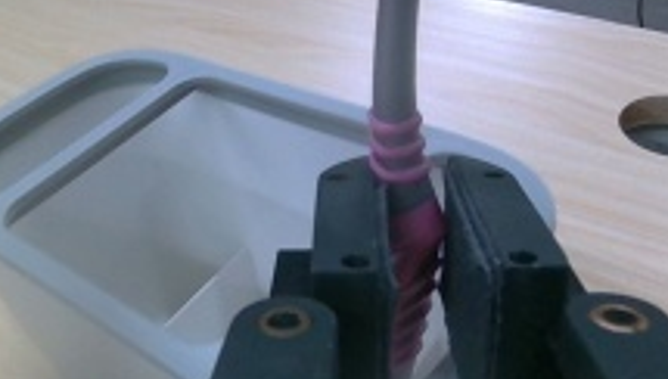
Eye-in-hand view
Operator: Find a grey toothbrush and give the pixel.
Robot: (402, 35)
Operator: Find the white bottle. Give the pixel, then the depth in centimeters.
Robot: White bottle not found
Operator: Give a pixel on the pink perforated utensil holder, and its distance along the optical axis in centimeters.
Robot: Not visible
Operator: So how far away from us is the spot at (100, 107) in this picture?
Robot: 20.8 cm
